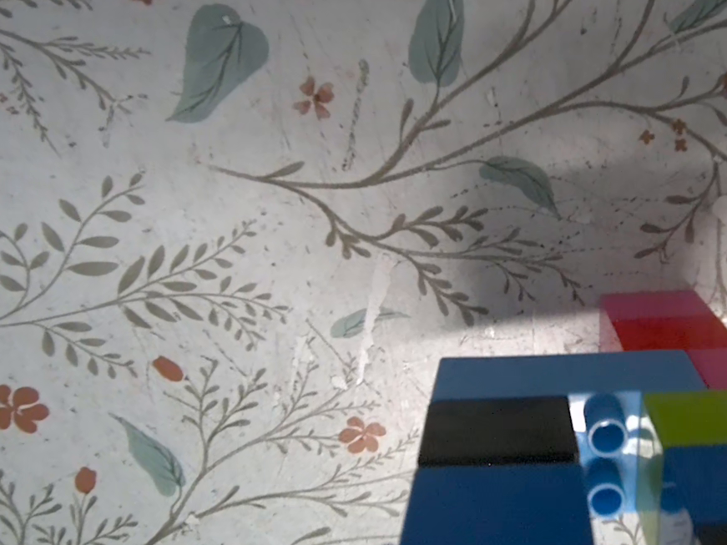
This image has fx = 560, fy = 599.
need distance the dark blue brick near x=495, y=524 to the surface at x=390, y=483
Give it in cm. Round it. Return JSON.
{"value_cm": 12}

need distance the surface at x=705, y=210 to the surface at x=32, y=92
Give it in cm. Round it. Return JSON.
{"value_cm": 19}

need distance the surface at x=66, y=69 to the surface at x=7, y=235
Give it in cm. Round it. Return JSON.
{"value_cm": 5}

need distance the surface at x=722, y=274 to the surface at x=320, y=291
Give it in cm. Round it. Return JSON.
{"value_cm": 13}

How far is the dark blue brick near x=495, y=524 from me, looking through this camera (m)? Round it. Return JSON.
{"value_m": 0.09}

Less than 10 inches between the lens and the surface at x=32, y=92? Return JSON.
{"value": true}

